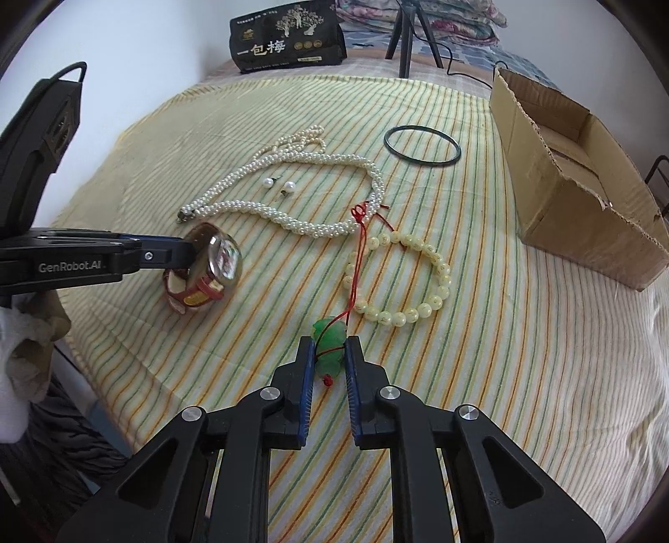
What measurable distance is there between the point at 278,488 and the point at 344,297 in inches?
4.25

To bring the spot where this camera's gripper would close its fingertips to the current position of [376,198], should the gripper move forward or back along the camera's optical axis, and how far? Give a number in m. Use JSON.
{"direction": "forward", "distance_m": 0.036}

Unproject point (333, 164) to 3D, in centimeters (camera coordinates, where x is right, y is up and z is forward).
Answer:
(0.3, 9.1, 19.3)

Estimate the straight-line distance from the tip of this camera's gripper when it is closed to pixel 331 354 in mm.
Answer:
12

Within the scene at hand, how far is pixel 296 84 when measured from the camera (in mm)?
304

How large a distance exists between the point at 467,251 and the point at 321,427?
130mm

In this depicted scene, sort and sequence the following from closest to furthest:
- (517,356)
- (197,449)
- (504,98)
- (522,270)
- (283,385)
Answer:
(197,449)
(283,385)
(517,356)
(522,270)
(504,98)

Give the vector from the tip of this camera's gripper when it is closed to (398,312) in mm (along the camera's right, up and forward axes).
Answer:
(35, 18, 1)

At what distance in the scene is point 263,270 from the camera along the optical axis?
0.506 ft

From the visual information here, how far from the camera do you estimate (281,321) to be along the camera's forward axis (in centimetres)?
13.7

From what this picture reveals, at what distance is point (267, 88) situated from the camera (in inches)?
12.41

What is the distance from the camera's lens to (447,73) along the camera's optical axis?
1.031 ft

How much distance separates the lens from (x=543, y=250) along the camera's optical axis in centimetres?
13.6

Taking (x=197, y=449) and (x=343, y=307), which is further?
(x=343, y=307)

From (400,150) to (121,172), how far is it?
0.376m

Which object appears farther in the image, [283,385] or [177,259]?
[177,259]

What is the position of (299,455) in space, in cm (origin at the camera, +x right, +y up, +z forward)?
(-1.4, -8.5, 10.1)

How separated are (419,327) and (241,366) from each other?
9.6 cm

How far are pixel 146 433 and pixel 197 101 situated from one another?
19.36 inches

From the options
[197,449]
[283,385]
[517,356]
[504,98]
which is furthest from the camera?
[504,98]

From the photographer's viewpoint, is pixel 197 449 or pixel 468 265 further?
pixel 468 265

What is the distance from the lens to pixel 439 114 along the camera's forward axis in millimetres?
226

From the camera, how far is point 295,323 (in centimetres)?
13.6

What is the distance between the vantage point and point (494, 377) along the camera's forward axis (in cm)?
10.7

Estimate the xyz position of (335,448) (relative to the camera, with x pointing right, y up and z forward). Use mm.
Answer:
(3, -80, 102)

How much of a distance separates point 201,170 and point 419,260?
0.719 ft

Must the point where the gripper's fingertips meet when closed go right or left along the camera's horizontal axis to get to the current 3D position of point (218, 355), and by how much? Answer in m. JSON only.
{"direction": "left", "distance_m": 0.063}
